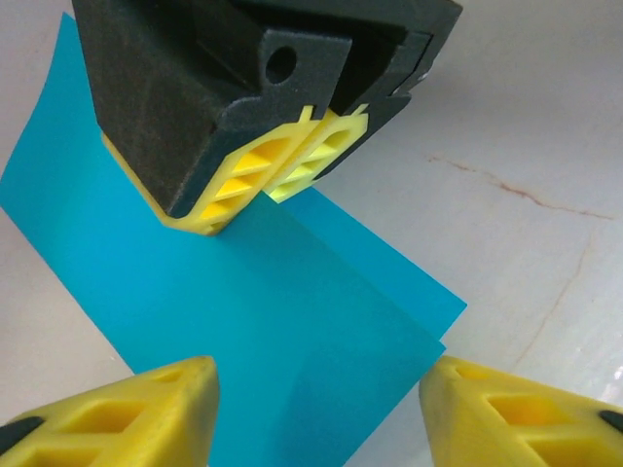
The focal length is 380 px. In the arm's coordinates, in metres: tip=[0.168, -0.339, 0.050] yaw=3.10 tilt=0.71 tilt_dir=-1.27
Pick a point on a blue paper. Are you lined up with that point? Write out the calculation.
Blue paper: at (414, 291)
Going straight down, the gripper lands at: (348, 358)
Gap right in the picture ~ 0.023 m
Gap up in the picture ~ 0.022 m
Picture right, in the arm's axes = (cos(yaw), sin(yaw)) = (cos(3.10), sin(3.10)) = (-0.999, 0.042)
Picture up, in the arm's axes = (-sin(yaw), cos(yaw)) = (-0.042, -0.999)
Move = gap right * picture right + gap up * picture up = 0.023 * (-0.999, 0.042) + 0.022 * (-0.042, -0.999) = (-0.024, -0.021) m
Goal = tip + move = (0.168, -0.339) + (-0.024, -0.021) = (0.144, -0.360) m
Length of the move = sqrt((-0.024)**2 + (-0.021)**2) = 0.032 m
Lined up (within 0.02 m)? 0.032 >= 0.02, so no
